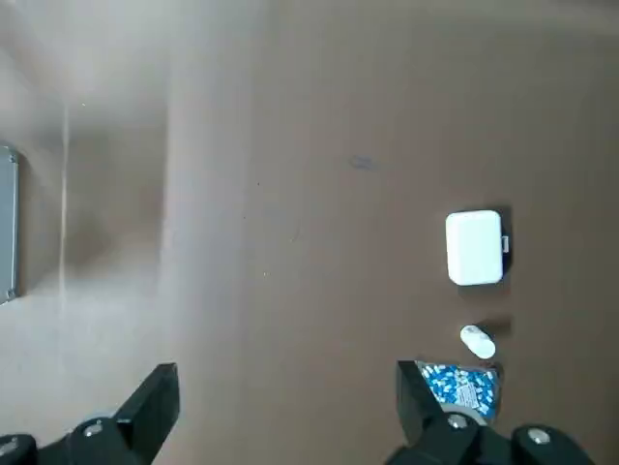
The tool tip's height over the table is 0.434 m.
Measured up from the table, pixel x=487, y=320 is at 0.000 m.
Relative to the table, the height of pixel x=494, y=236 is 0.039 m.
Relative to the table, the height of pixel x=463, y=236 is 0.038 m.
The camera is 0.583 m above the table.
